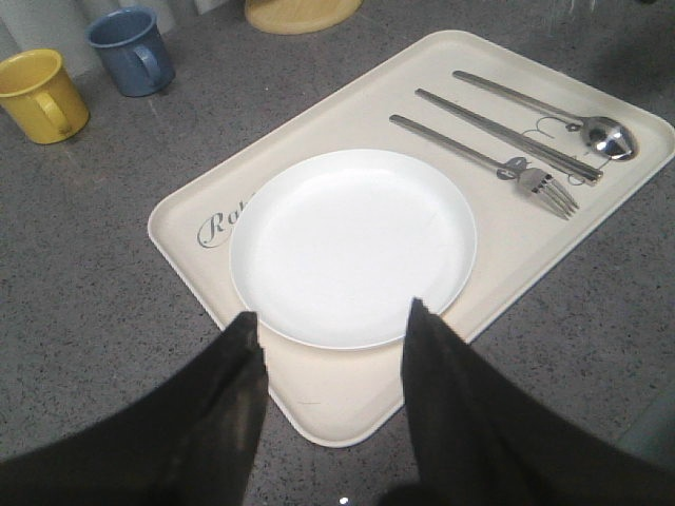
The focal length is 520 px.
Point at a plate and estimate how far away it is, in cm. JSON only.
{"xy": [357, 232], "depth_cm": 40.6}
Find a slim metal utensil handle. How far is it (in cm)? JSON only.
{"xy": [559, 160], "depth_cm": 42.4}
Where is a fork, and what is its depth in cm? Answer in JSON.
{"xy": [533, 179], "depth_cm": 41.3}
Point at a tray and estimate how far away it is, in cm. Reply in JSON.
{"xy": [335, 395], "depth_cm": 33.0}
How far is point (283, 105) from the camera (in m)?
0.528
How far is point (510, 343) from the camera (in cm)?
33.6
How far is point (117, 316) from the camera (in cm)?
39.2
